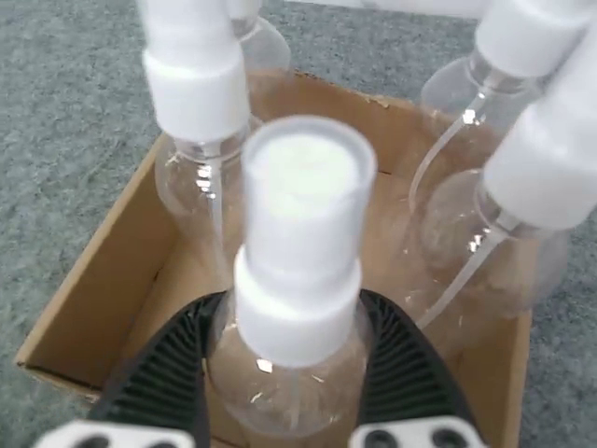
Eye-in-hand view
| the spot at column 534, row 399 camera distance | 7.1 inches |
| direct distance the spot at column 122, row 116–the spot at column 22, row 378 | 6.4 inches |
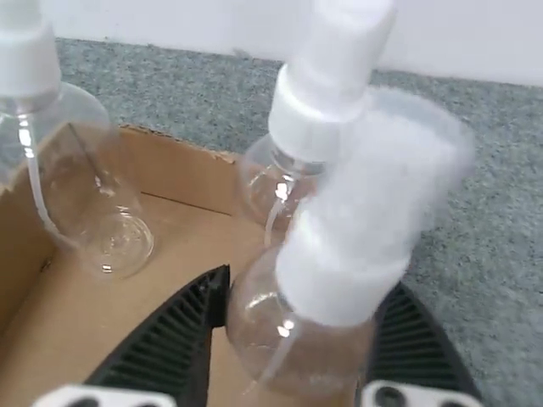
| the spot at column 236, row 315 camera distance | 4.5 inches |
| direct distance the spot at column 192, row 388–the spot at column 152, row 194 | 9.3 inches |
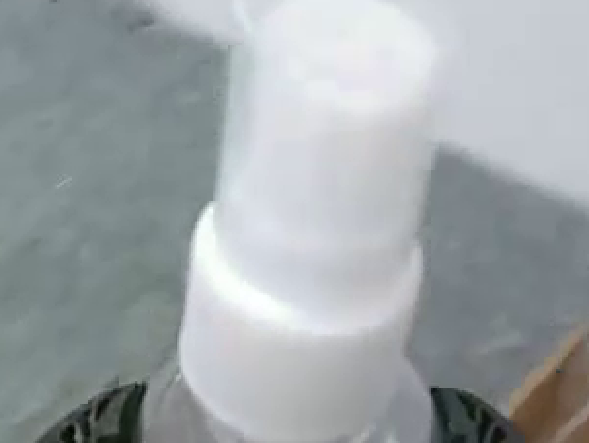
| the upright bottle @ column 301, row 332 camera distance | 4.2 inches |
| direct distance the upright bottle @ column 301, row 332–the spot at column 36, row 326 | 10.7 inches |
